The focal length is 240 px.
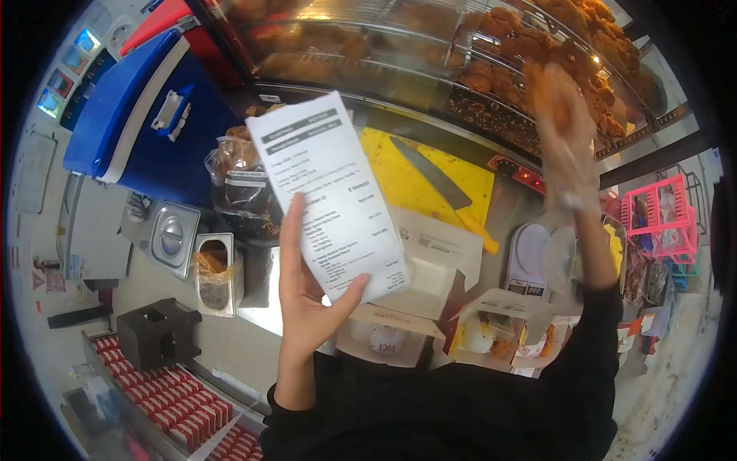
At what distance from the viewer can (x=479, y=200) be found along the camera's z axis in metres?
0.51

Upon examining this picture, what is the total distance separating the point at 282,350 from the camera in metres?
0.21

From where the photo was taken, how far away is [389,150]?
537 mm

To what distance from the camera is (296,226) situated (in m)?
0.18

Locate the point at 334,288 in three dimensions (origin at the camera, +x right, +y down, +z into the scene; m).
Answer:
(-0.031, 0.047, 0.213)

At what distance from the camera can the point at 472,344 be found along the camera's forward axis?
467 millimetres

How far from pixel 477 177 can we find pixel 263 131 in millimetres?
506

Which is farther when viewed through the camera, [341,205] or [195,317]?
[195,317]

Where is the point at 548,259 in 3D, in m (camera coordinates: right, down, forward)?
(0.466, 0.058, 0.481)

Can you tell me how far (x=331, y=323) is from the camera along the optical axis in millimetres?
197

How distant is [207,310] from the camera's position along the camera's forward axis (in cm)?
41.3

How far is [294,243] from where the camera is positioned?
17.9 cm

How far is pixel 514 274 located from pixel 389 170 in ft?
1.29

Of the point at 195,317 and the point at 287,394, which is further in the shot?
the point at 195,317

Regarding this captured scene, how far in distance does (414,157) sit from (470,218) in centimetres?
19.2

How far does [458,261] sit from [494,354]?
265mm

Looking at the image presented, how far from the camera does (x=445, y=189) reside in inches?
20.27

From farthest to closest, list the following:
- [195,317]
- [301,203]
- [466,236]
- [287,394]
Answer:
1. [195,317]
2. [466,236]
3. [287,394]
4. [301,203]

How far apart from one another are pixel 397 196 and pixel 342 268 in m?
0.35

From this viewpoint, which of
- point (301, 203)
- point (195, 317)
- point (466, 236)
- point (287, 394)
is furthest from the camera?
point (195, 317)

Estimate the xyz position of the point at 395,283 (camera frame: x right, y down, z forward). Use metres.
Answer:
(0.025, 0.044, 0.222)

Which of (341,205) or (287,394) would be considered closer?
(341,205)

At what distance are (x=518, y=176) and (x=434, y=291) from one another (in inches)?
13.39
